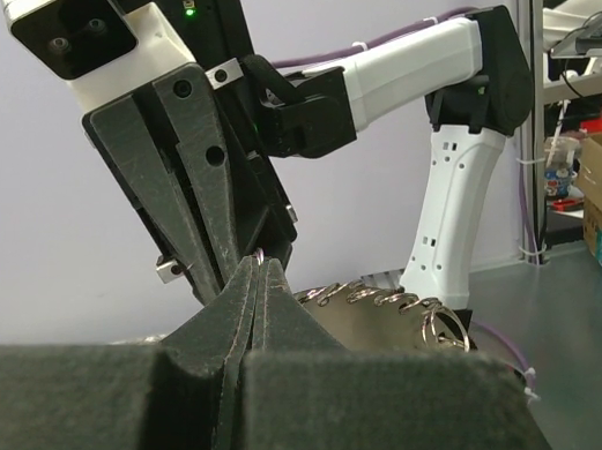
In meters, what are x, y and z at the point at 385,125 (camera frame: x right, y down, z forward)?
(0.138, -0.165, 0.748)

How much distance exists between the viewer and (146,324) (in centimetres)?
86.8

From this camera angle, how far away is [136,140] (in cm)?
19.1

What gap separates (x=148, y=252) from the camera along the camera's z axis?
0.814 m

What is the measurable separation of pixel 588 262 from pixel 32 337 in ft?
3.354

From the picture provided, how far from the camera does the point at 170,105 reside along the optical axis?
0.193m

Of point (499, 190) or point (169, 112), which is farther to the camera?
point (499, 190)

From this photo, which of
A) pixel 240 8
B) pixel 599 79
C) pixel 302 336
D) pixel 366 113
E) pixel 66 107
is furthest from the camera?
pixel 599 79

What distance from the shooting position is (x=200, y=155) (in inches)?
7.62

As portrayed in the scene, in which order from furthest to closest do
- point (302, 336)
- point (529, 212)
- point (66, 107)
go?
1. point (529, 212)
2. point (66, 107)
3. point (302, 336)

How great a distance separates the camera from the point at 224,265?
186 mm

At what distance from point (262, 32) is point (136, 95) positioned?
0.538 metres

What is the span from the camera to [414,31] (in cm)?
41.0

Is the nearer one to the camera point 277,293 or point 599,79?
point 277,293

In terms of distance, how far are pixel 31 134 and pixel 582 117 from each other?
116.3cm

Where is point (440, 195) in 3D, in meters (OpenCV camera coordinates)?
(0.147, -0.031, 0.484)

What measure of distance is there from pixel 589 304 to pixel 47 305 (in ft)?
3.011

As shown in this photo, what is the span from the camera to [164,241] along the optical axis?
0.631 ft

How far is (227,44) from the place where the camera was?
0.913ft

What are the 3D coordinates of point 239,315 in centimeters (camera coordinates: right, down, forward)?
(-1.3, 1.9, 9.5)

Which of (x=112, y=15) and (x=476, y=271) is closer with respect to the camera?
(x=112, y=15)

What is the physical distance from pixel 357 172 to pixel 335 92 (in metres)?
0.453
